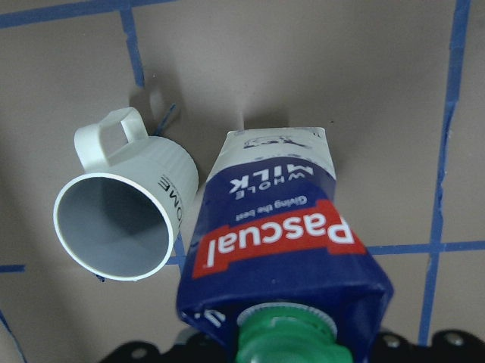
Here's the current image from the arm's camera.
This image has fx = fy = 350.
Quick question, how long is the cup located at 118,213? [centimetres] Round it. 12 cm
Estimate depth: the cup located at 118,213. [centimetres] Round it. 30 cm
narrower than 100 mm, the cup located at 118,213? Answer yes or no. yes
